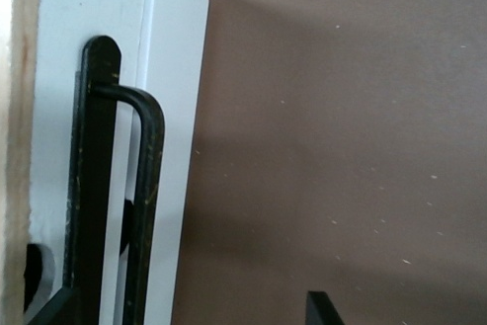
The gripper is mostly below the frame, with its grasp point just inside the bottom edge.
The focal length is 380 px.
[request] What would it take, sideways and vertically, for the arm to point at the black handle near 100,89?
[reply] 1.7 in to the left and 3.8 in up.
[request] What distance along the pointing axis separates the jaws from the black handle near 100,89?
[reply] 0.5 in.
